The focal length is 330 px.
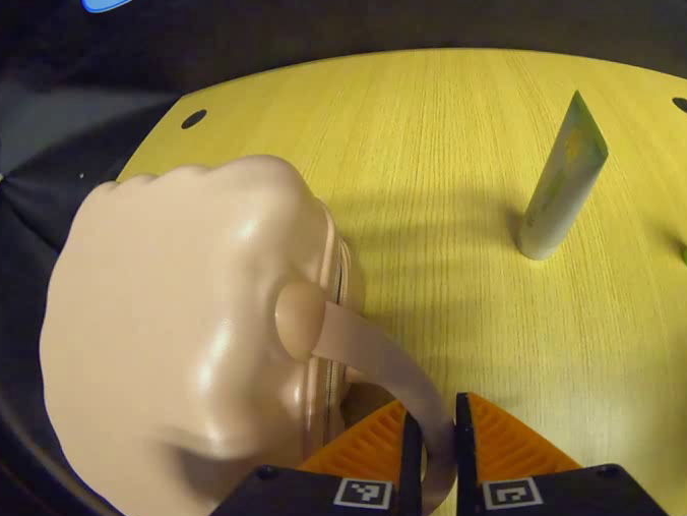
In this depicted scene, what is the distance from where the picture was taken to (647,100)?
25.9 cm

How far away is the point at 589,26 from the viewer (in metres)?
0.265

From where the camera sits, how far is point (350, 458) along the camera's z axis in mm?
90

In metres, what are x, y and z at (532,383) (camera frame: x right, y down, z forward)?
(0.129, 0.106, 0.190)

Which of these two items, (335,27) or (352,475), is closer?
(352,475)

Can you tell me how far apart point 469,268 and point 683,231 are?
0.235 m

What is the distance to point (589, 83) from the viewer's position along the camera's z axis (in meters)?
0.295

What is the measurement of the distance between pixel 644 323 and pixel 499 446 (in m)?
0.207

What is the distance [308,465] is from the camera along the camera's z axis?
8.7 cm

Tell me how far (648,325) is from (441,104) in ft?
1.168

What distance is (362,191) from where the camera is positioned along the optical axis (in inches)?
12.30

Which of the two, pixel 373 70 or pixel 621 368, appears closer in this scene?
pixel 621 368

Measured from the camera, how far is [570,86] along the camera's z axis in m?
0.304

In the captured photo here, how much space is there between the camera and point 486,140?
30.1 cm

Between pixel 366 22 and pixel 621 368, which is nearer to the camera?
pixel 621 368

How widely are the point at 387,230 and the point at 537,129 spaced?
0.715 ft

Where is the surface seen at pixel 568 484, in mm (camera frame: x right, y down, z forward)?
(51, 71, 50)
